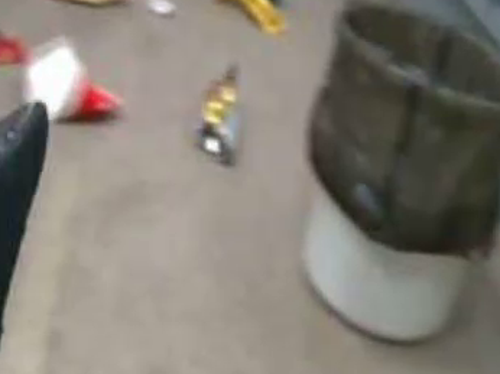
Would you mind estimating how wide the trash can is, in centimetres?
approximately 22.7 centimetres
Can you tell how far the trash can is from the camera, in centimetres?
approximately 76.3 centimetres
